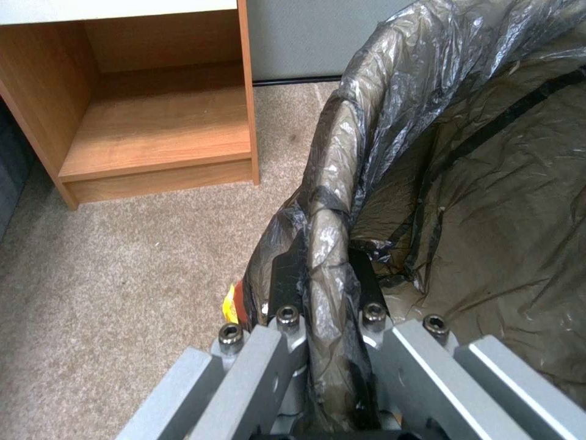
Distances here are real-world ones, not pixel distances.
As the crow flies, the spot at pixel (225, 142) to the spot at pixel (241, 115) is 0.071 m.
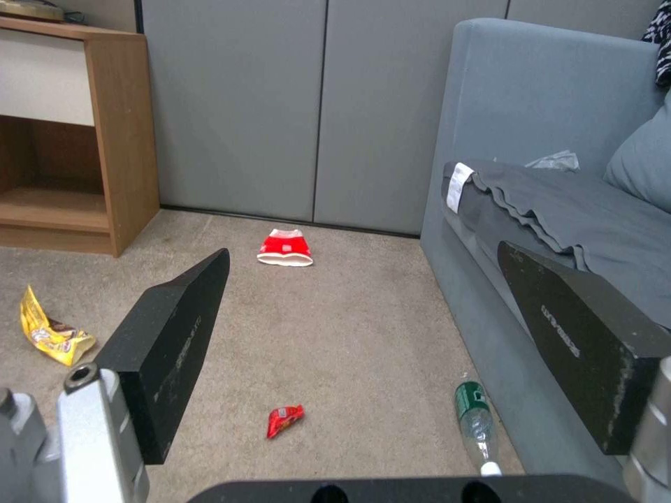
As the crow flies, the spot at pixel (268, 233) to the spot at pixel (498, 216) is 0.711 m.
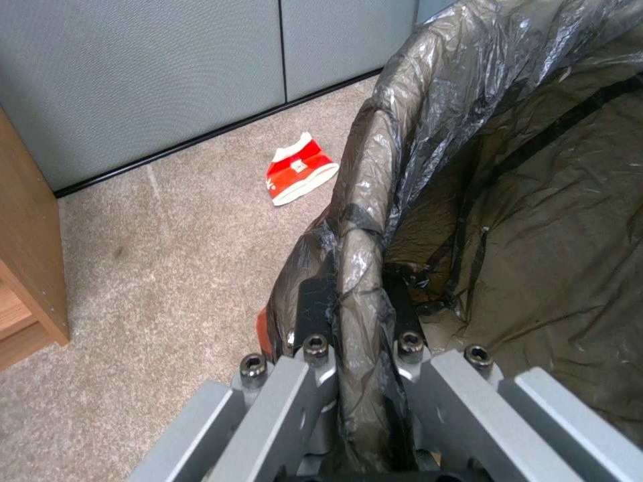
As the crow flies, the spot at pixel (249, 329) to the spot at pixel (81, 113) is 0.464 m.
